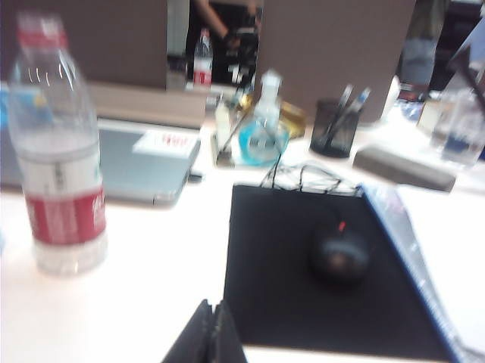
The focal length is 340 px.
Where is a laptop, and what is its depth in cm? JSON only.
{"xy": [147, 159], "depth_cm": 52.5}
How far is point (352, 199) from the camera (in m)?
0.519
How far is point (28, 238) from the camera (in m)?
0.363
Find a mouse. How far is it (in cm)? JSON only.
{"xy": [339, 253], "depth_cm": 34.8}
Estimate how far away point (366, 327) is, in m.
0.304
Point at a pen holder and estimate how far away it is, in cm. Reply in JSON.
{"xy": [332, 136], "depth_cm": 66.7}
